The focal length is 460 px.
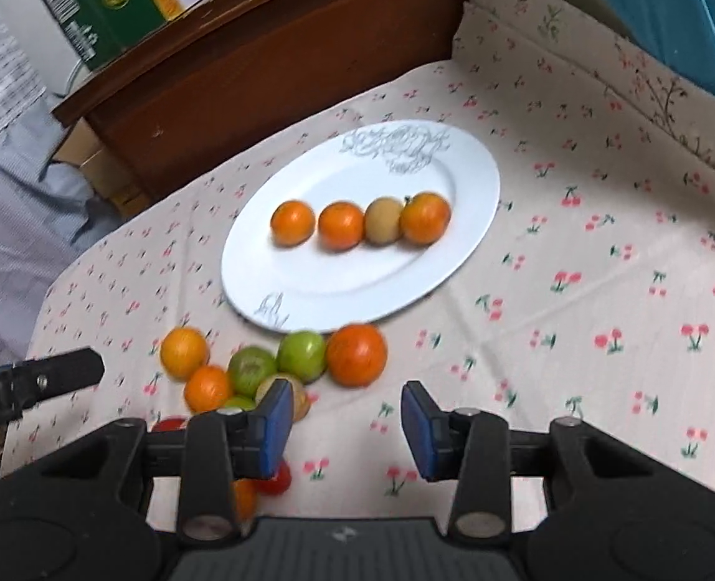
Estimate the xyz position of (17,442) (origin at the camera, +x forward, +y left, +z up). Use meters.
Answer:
(0.326, 0.311, -0.142)

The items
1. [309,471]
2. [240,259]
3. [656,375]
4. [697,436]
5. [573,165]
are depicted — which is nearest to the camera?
[697,436]

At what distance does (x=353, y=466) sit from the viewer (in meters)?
0.208

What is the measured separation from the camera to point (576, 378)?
18.9 cm

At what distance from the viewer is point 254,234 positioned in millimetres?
348

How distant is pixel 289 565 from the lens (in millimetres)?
50

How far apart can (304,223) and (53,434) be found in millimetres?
274

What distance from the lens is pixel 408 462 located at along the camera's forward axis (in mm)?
199

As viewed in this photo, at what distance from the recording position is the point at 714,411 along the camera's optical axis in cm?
14.7

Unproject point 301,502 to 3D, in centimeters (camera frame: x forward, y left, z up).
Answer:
(20.5, 2.6, -10.1)

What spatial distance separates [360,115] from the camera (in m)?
0.420

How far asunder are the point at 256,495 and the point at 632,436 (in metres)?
0.177

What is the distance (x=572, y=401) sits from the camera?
183 millimetres

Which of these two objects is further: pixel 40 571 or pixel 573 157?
pixel 573 157

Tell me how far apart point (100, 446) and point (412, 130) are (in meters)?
0.329

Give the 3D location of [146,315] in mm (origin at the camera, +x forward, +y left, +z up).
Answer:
(362, 177, -21)

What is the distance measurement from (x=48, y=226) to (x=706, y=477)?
2.596 ft

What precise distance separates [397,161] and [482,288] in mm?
146

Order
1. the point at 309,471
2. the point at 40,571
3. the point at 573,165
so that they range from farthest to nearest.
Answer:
1. the point at 573,165
2. the point at 309,471
3. the point at 40,571

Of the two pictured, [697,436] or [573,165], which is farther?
[573,165]

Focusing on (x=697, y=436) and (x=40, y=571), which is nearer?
(x=40, y=571)

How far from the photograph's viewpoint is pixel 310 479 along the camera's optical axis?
0.212 meters

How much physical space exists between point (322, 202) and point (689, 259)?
0.841ft
